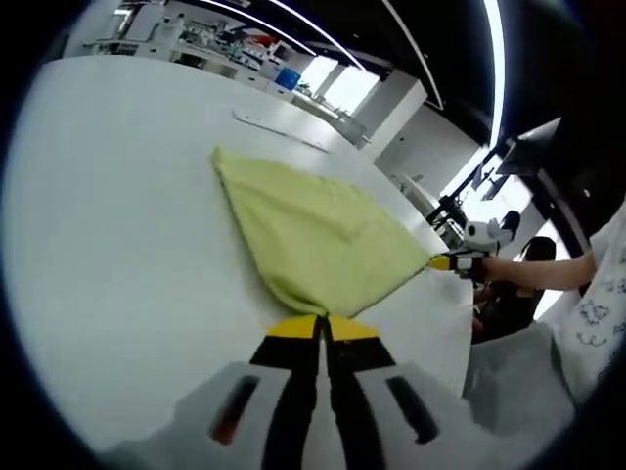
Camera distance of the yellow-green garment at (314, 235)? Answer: 21.2 centimeters.
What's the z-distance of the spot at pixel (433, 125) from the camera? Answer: 404.1 centimeters.
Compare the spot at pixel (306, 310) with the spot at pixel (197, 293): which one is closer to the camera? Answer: The spot at pixel (197, 293).
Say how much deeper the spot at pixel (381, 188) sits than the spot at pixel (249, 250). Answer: 46.4 centimeters.
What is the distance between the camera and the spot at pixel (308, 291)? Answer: 15.3 centimeters.
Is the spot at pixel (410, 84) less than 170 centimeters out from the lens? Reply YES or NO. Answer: NO.
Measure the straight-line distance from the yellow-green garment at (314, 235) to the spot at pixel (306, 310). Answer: 8.7 centimeters.
